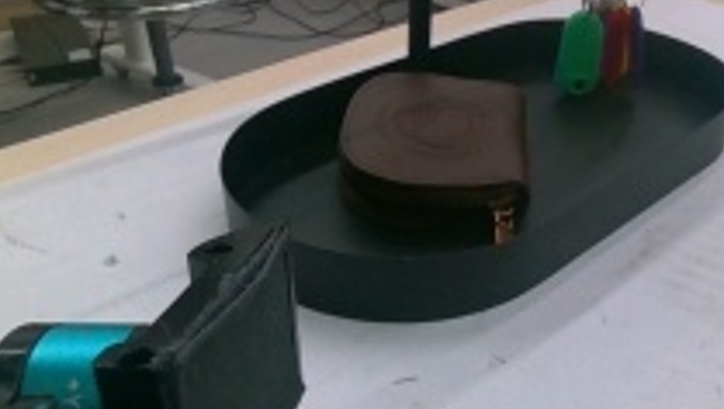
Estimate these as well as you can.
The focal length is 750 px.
straight-line distance point (x=240, y=157) to the brown zip pouch at (x=434, y=161) (cm) = 8.6
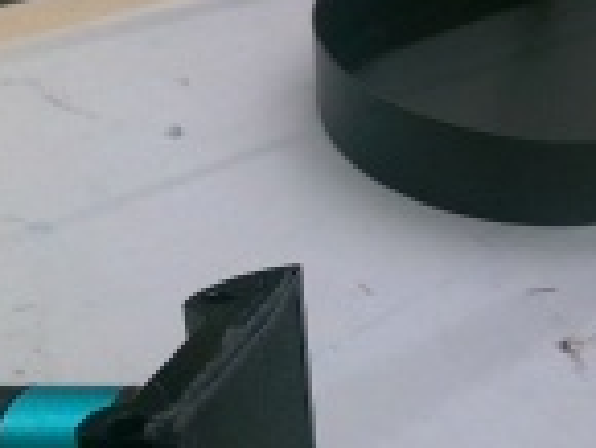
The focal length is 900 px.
straight-line distance point (x=388, y=330) to point (x=141, y=182) (cm) = 10.1
